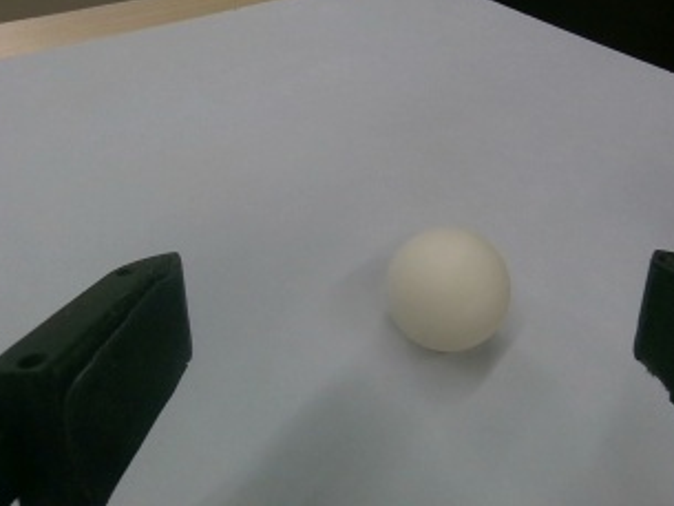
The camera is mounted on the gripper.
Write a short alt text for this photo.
A cream-coloured ball rests on a pale surface between two dark gripper fingers.
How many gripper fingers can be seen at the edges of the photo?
Two gripper fingers
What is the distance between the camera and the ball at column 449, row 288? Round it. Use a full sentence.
The distance from the camera to the ball at column 449, row 288 comes out to 6 inches.
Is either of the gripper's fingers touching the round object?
No, neither finger is touching it.
